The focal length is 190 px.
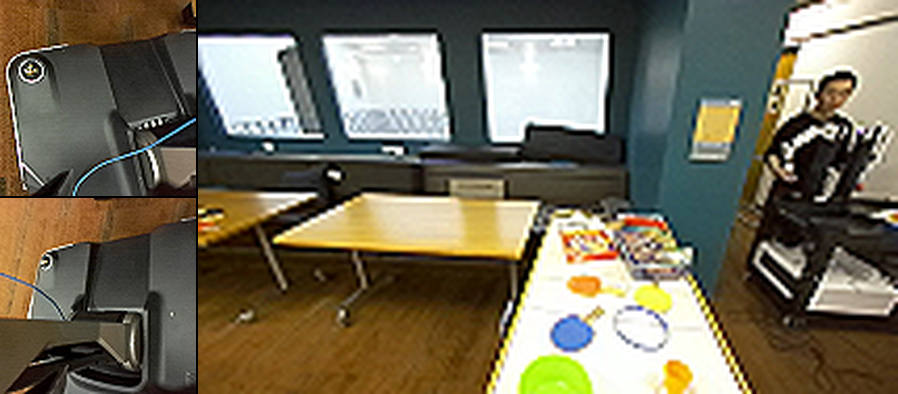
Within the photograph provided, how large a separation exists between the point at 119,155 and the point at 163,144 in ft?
0.344

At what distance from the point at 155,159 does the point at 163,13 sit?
774mm

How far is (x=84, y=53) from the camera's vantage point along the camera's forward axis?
0.467 m

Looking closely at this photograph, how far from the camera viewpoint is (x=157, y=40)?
0.543 m

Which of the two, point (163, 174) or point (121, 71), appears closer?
point (163, 174)

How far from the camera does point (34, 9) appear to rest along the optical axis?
2.412 ft

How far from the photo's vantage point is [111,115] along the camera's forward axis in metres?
0.428

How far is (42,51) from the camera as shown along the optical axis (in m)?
0.451

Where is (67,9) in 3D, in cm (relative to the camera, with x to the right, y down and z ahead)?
(-12.3, -36.0, 76.8)

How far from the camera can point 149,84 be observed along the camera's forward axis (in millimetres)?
508

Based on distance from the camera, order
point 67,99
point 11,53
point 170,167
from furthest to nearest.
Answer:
point 11,53 → point 67,99 → point 170,167

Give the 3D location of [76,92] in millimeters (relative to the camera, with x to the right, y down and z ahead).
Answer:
(-50, -12, 435)

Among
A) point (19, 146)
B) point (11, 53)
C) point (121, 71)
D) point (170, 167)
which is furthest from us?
point (11, 53)

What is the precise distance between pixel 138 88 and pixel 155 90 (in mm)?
47

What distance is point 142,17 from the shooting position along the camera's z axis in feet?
2.789

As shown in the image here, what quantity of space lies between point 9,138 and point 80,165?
381mm

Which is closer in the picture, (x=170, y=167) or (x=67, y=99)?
(x=170, y=167)

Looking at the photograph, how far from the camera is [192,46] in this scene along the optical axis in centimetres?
54.0

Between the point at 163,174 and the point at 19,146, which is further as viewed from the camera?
the point at 19,146

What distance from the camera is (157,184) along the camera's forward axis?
0.337 meters

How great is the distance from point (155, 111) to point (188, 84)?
4.72 inches

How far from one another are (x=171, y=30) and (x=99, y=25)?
0.353 metres

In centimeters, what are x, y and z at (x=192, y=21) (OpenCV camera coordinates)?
(44.0, -35.4, 87.2)
